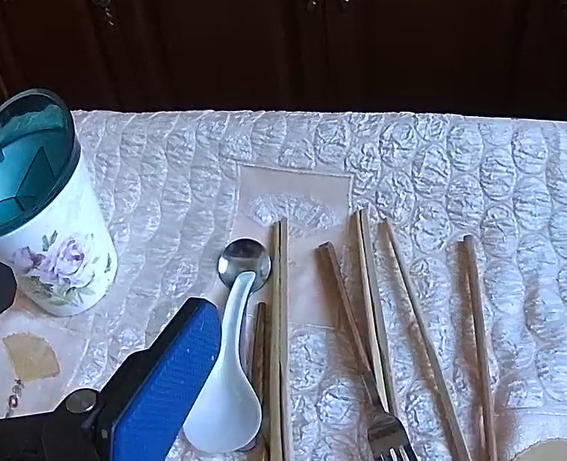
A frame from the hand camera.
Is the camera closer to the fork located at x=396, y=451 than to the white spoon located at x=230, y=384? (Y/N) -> Y
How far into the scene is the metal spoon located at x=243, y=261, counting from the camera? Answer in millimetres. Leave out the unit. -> 340
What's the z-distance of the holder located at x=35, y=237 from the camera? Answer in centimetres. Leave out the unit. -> 27.9
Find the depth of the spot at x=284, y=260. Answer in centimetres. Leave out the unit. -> 34.6
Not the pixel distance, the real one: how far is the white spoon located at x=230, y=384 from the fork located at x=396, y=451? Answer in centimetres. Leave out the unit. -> 11.6
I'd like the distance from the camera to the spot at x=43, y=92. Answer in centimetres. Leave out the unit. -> 31.3
